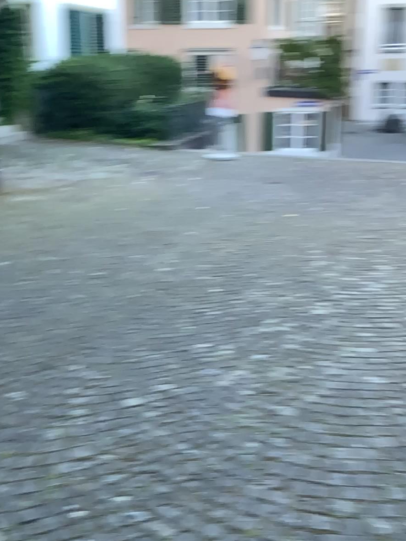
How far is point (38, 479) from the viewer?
269cm

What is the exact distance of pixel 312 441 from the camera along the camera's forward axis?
302cm

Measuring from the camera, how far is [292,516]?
2.45 meters

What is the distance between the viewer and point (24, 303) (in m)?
4.92

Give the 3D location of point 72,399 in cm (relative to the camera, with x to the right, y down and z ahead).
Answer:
(-60, 59, 341)

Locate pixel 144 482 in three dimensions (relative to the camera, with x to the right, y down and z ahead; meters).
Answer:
(-0.21, 0.75, 2.66)

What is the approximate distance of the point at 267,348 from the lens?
4.17m

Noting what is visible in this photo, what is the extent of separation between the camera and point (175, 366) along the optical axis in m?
3.88

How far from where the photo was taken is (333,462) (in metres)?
2.85

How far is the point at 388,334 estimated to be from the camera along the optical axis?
4464 mm

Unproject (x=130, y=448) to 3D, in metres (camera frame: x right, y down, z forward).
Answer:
(-0.28, 0.70, 2.93)

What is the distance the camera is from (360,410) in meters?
3.34
